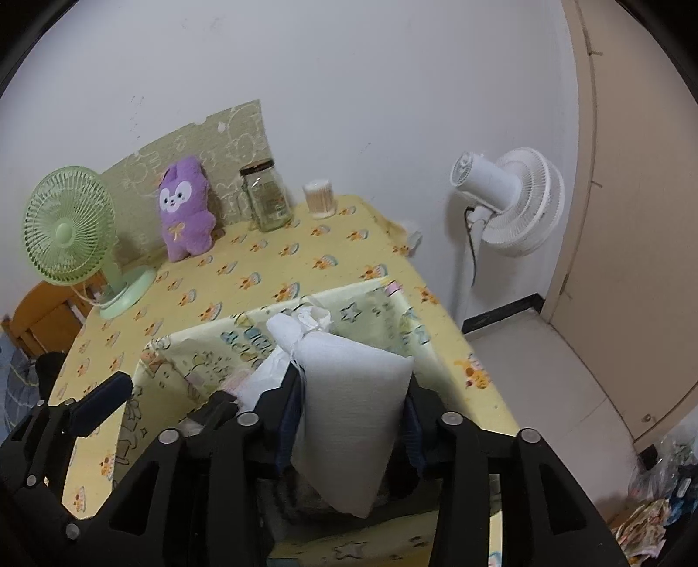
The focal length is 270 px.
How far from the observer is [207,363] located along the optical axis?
181 mm

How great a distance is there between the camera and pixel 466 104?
51.1cm

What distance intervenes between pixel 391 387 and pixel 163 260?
647mm

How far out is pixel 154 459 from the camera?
0.164 ft

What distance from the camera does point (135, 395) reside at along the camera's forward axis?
129mm

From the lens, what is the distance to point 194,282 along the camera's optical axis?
0.419m

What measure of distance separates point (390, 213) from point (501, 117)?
459 mm

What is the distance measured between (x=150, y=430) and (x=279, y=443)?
0.435 feet

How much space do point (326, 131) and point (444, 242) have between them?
47.9 centimetres

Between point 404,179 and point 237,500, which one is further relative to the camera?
point 404,179

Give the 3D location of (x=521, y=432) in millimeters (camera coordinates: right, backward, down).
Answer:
(54, -64, 41)

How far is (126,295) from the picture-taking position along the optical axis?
415mm

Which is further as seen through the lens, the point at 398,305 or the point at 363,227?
the point at 363,227

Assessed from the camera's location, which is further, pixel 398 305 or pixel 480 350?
pixel 480 350

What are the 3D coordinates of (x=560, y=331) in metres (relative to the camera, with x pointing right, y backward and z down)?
(1.021, -0.983, 0.146)

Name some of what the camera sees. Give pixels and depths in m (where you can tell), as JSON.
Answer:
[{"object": "beige door", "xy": [633, 218]}, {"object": "white fan", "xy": [511, 201], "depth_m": 0.499}]

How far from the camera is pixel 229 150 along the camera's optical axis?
1.616 feet

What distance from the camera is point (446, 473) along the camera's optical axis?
0.202 feet
